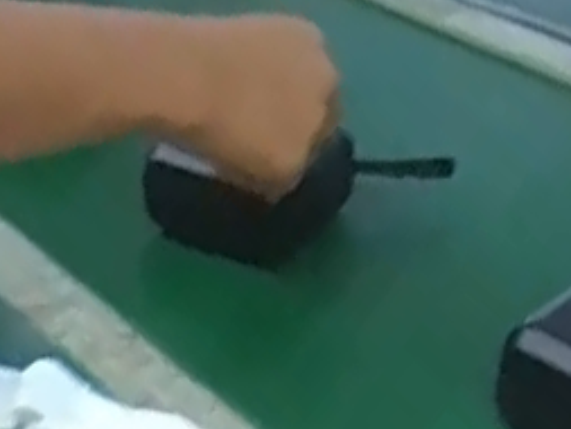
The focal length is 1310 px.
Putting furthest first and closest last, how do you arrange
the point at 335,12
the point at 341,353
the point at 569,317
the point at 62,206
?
the point at 335,12 > the point at 341,353 > the point at 62,206 > the point at 569,317

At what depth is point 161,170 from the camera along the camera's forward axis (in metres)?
0.692

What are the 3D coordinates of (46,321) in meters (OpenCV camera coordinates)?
(-0.115, 0.052, 0.633)

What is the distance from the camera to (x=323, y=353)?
0.767 metres

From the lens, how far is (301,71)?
586mm

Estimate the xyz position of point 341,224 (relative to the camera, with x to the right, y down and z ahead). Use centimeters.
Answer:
(3.2, 0.6, 74.0)

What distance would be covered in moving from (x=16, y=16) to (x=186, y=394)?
7.56 inches

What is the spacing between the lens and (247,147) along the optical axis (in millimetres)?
586

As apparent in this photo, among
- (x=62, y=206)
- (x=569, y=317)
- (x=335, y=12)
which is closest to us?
(x=569, y=317)

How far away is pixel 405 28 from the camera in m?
1.056

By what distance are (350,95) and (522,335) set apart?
53.3cm

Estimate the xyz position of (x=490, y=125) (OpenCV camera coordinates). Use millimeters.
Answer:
(161, -70, 1026)

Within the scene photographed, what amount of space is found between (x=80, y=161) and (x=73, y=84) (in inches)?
6.94

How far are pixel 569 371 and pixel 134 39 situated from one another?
0.714ft

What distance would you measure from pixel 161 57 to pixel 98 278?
0.724 ft

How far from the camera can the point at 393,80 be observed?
1.052m

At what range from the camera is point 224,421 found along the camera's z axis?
22.28 inches

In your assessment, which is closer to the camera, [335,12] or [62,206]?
[62,206]

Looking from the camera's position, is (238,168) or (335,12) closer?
(238,168)

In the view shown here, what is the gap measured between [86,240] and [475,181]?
0.235 m

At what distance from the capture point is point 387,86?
41.48 inches

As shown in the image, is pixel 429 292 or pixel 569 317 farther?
pixel 429 292

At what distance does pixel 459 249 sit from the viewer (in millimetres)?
788
